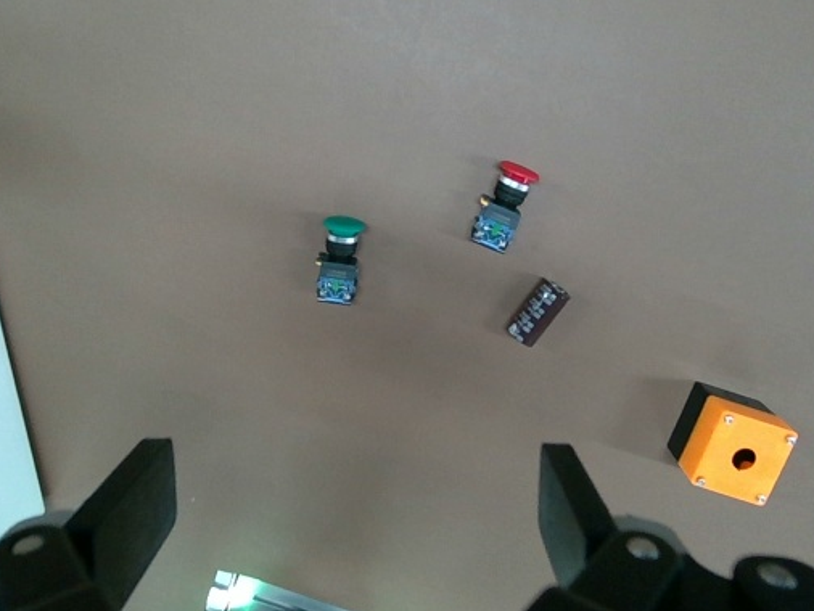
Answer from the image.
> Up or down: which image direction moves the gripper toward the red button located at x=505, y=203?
up
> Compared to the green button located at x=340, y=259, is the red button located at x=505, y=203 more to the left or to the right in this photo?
right
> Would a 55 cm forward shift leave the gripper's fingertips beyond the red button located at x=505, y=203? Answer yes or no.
yes
